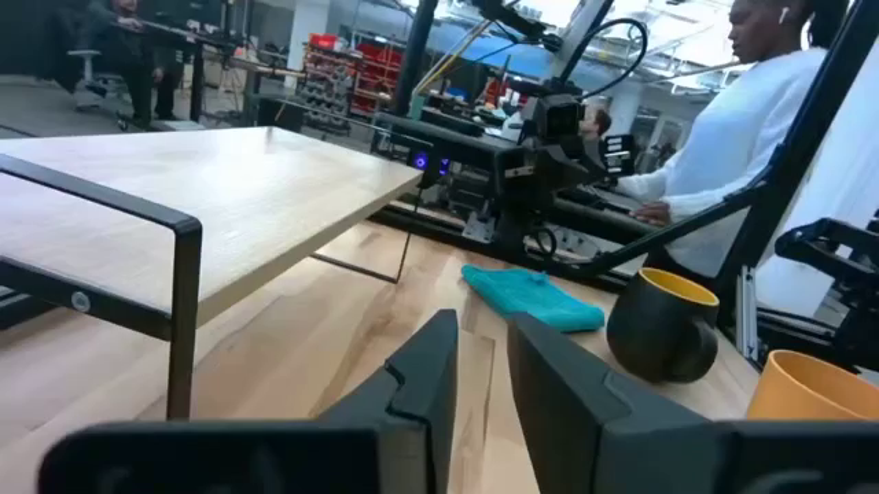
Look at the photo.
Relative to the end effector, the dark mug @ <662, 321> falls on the right.
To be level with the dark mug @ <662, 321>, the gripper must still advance 12.8 inches.
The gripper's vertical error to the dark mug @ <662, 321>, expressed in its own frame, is 6.9 inches down.
